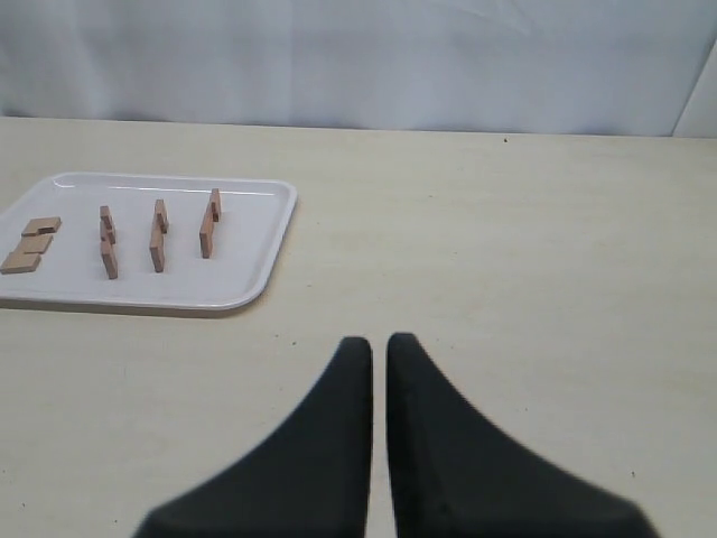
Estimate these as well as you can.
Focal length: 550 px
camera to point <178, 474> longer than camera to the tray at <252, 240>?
No
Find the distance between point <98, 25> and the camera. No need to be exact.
63 centimeters
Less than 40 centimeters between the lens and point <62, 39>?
No
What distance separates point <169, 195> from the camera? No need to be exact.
55 centimeters
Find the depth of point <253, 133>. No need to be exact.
68 centimeters
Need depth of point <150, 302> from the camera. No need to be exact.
41 centimeters
